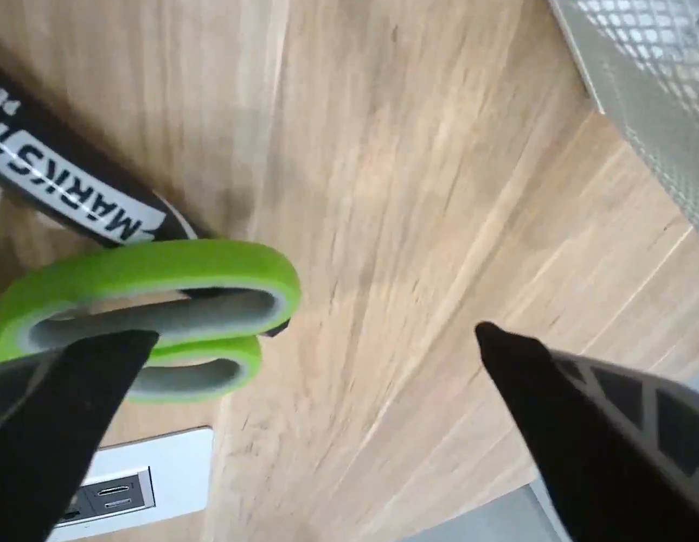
Input: What distance separates pixel (138, 272) from the camera, in millimetres? Leave out the unit.
Output: 108
Input: What distance separates pixel (165, 497) from the camera, in millimetres? Leave out the unit.
Output: 290
Input: What distance separates pixel (437, 331) from the camera, in millimetres? Leave out the unit.
Output: 257
